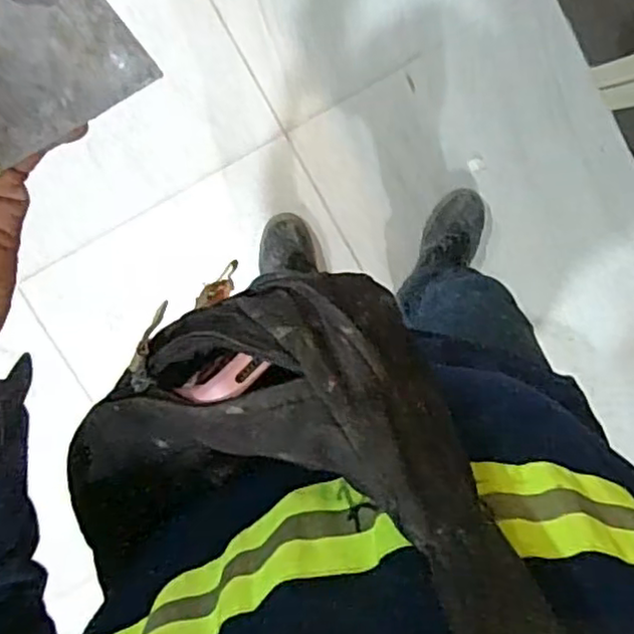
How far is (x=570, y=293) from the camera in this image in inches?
55.68

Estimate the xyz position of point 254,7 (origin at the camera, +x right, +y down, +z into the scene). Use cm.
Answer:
(-11.9, -60.7, 123.2)

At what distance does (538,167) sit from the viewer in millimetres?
1347

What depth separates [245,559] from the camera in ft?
0.969

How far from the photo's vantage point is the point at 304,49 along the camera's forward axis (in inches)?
49.66

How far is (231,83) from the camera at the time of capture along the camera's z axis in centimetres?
125.4

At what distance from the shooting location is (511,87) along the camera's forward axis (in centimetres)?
129.2

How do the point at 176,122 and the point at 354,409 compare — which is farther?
the point at 176,122

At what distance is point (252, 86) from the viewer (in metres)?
1.265

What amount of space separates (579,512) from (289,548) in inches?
4.65

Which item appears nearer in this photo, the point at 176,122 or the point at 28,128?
the point at 28,128

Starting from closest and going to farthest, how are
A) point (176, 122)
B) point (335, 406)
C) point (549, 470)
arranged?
point (335, 406), point (549, 470), point (176, 122)

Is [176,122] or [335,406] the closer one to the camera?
[335,406]

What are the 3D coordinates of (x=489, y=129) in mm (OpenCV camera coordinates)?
(359, -392, 1309)

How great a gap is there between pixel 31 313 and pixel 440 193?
84.9cm

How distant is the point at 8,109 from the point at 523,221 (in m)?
1.304

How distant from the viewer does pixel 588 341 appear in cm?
142.8

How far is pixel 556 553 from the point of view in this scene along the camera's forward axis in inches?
10.37

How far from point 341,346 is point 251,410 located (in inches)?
1.73

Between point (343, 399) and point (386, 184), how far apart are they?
1.134 meters

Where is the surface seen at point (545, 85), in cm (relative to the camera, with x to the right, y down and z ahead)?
(47.6, -48.4, 130.5)

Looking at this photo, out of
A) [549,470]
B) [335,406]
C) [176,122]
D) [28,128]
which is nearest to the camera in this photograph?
[28,128]

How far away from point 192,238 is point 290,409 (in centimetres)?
111.7
